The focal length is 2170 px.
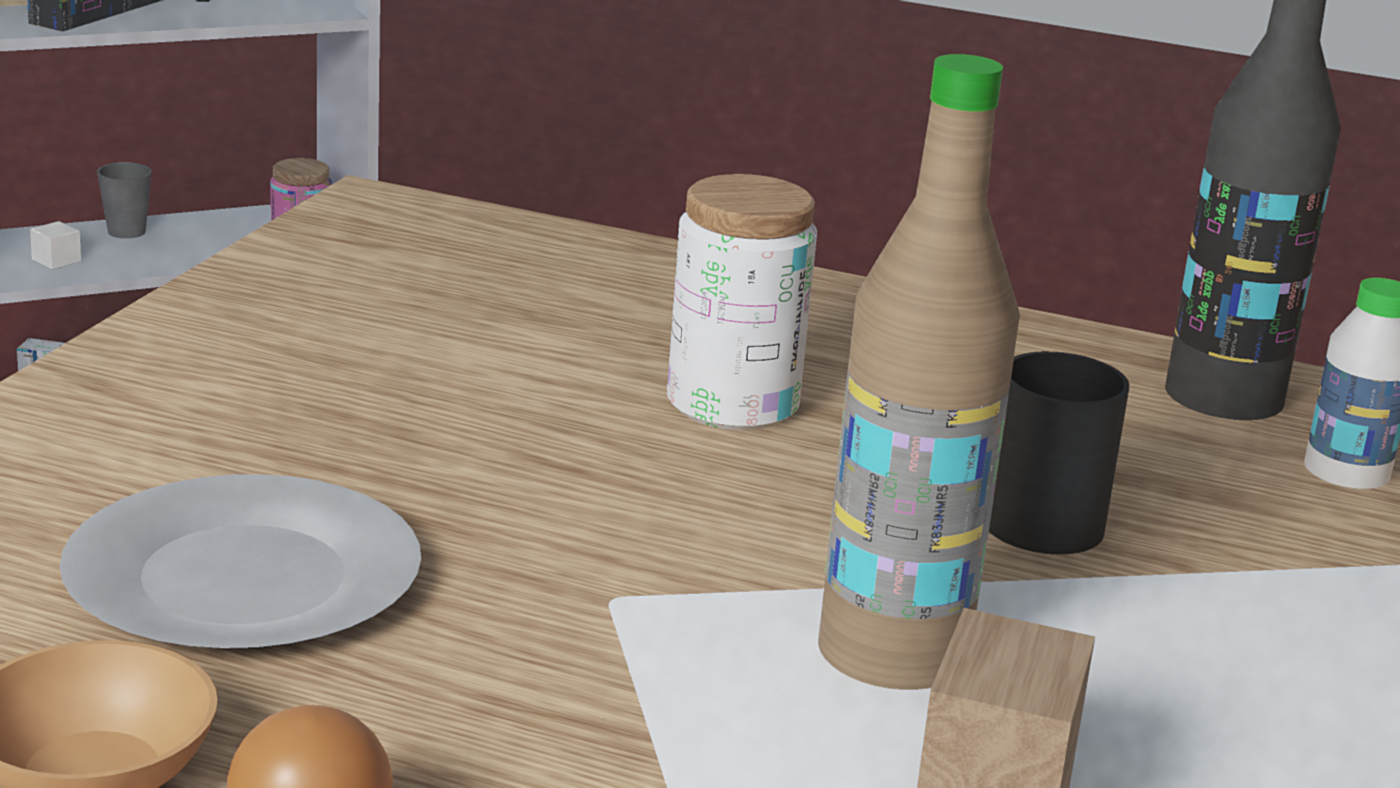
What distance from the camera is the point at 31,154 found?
4062mm

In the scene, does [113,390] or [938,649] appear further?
[113,390]

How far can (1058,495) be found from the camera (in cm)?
117.1

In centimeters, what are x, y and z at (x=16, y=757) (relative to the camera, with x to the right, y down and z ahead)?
(-29.4, 15.7, 93.4)

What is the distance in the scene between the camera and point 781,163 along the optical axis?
433.5 cm

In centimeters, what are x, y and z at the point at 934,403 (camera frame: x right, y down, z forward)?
(10.6, 0.4, 98.4)

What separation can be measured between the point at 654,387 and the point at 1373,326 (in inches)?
16.90

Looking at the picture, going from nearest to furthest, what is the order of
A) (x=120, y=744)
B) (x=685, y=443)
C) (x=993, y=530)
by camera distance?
(x=120, y=744), (x=993, y=530), (x=685, y=443)

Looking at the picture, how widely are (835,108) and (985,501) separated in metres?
3.741

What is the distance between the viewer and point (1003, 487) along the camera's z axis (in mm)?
1186

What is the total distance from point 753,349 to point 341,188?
1.593 feet

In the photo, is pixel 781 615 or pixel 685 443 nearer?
pixel 781 615

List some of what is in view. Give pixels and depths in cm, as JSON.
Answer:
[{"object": "jar", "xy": [741, 301], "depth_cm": 125.8}, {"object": "bottle", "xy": [1360, 393], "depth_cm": 126.5}]

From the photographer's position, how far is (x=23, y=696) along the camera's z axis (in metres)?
0.953

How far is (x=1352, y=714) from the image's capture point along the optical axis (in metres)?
1.058

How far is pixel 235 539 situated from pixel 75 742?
0.634ft

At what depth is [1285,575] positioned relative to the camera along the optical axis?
1183mm

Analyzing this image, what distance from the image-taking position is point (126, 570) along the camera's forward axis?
1.084m
